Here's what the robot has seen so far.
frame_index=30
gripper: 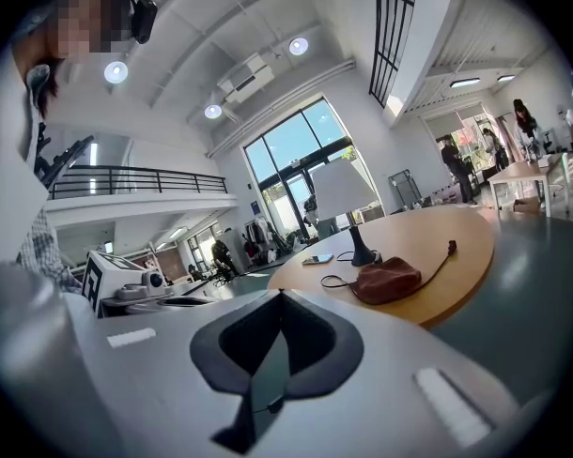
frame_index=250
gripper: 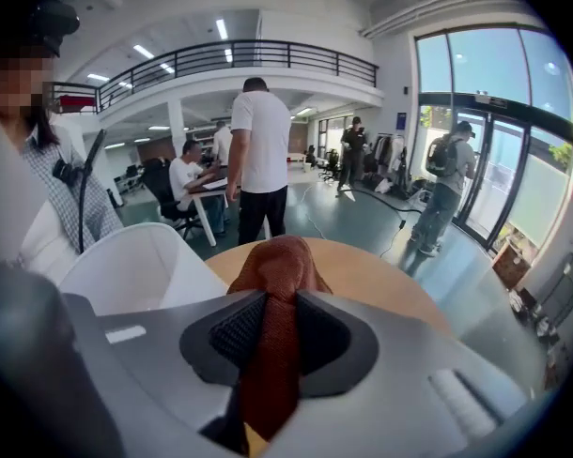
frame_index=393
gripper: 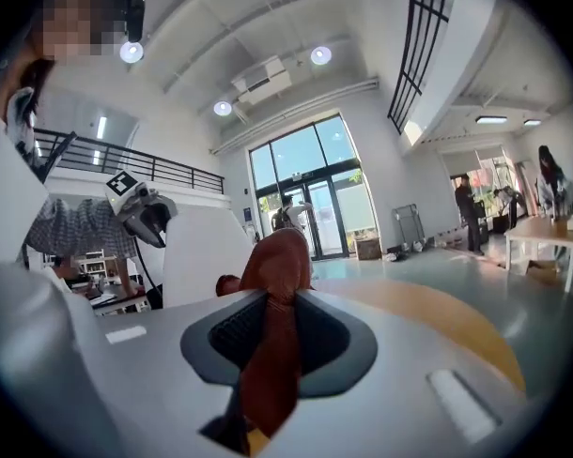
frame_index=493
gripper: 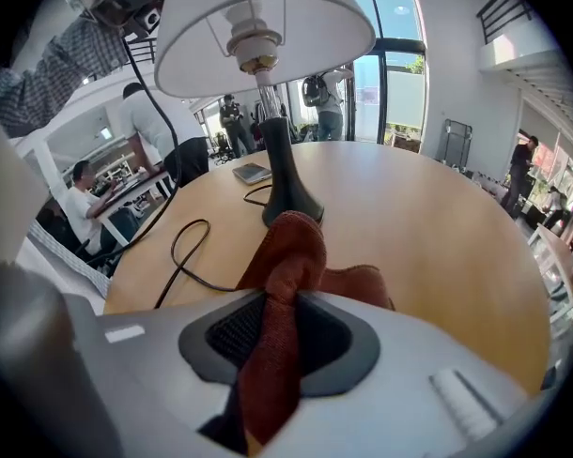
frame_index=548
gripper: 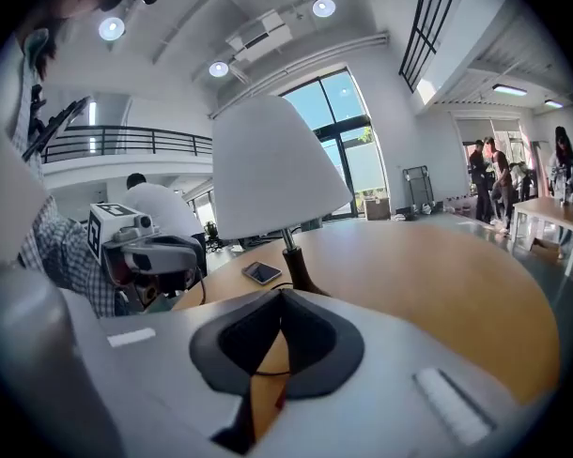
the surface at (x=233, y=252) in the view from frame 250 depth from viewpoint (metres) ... 0.60
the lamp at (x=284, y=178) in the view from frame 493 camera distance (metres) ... 0.17
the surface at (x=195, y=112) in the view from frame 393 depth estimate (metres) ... 3.61
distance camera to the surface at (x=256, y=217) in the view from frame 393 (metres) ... 4.48
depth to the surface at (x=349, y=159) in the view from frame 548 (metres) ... 3.37
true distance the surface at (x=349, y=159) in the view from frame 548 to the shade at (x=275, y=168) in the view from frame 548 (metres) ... 4.08
